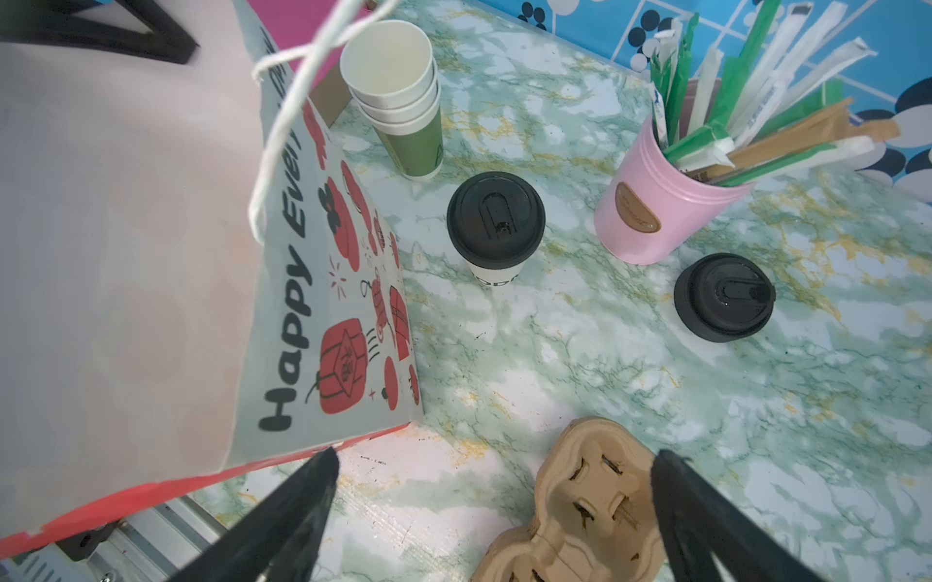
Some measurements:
Sliding the pink tin at (650,212) over to the brown pulp cup holder at (580,503) would move it in the image in this vertical direction: down.
Toward the brown pulp cup holder at (580,503), the lone black lid at (724,298) must move in the image in this vertical direction: down.
The horizontal direction the brown pulp cup holder at (580,503) must move in the image to reach the lone black lid at (724,298) is right.
